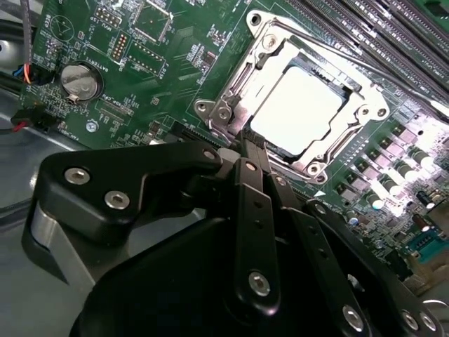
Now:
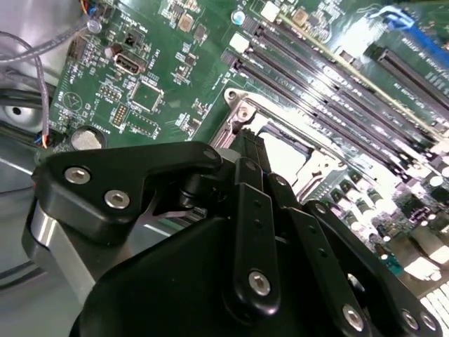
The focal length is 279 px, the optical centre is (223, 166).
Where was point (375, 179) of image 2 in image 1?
[420, 132]
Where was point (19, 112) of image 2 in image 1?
[0, 48]
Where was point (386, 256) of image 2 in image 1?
[428, 228]
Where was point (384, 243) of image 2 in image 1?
[424, 213]
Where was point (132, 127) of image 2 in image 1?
[135, 63]
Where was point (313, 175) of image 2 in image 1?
[348, 125]
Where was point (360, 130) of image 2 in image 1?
[409, 67]
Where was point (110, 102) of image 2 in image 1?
[108, 29]
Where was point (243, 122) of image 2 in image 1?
[268, 53]
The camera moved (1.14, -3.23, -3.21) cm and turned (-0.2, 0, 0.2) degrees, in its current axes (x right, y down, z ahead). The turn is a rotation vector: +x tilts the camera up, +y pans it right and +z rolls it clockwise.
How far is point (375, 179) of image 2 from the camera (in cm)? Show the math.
Match in image 1: (420, 132)
Lens distortion: small
Without the rotation = (420, 132) rotated by (0.2, 0, -0.2) degrees = (420, 130)
Disparity in y = 130 - 179 = -49 px
Pixels from centre = 130 - 166 = -36 px
Depth = (focal length * move down - pixels from centre * move ahead) / disparity = (279 * (-3.23) - (-36) * (-3.21)) / (-49) = (-901.17 - 115.56) / (-49) = -1016.73 / (-49) = 20.7 cm
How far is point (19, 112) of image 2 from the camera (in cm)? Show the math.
Match in image 1: (0, 48)
Lens distortion: small
Without the rotation = (0, 48) rotated by (0.2, 0, -0.2) degrees = (-1, 48)
Disparity in y = 48 - 112 = -64 px
Pixels from centre = 48 - 166 = -118 px
Depth = (focal length * move down - pixels from centre * move ahead) / disparity = (279 * (-3.23) - (-118) * (-3.21)) / (-64) = (-901.17 - 378.78) / (-64) = -1279.95 / (-64) = 20.0 cm
